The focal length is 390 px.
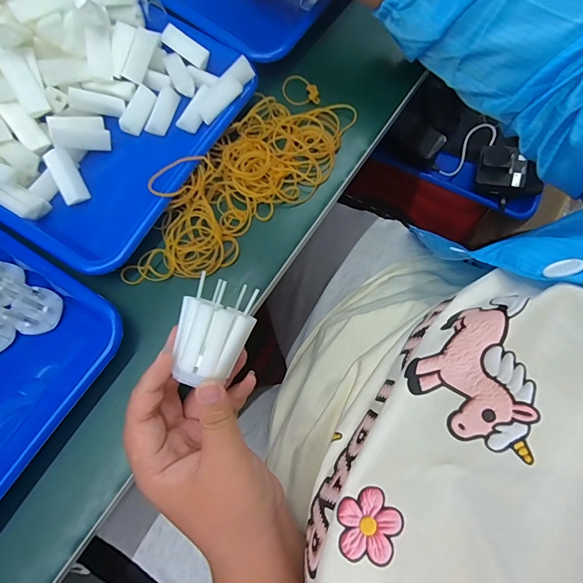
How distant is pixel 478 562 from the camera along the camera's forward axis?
0.179 m

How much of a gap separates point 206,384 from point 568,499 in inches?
7.53

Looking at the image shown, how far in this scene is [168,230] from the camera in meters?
0.352

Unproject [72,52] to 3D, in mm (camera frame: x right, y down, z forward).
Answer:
(-188, -205, 337)

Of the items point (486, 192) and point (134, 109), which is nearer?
point (134, 109)

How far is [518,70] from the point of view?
1.054ft

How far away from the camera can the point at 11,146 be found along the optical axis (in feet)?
1.090

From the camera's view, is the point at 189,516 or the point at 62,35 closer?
the point at 189,516

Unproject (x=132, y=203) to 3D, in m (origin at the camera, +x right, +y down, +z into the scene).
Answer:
(-0.146, -0.081, 0.359)

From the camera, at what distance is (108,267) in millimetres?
318

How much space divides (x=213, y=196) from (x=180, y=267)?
0.074 m

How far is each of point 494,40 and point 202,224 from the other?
0.281 m

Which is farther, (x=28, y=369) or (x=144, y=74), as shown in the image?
(x=144, y=74)

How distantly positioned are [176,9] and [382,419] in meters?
0.411

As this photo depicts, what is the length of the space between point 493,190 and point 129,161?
55.7 centimetres

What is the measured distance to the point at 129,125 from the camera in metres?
0.362

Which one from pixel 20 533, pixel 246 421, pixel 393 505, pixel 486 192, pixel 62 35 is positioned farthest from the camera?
pixel 486 192

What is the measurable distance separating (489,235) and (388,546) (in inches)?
25.06

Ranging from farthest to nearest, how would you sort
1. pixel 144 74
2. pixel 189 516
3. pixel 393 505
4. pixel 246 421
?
pixel 246 421 > pixel 144 74 > pixel 189 516 > pixel 393 505

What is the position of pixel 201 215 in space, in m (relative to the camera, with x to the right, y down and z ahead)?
(-0.079, -0.067, 0.344)

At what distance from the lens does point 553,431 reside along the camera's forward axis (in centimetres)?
19.3

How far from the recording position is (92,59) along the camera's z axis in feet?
1.137

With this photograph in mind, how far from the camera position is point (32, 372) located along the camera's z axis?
319 millimetres
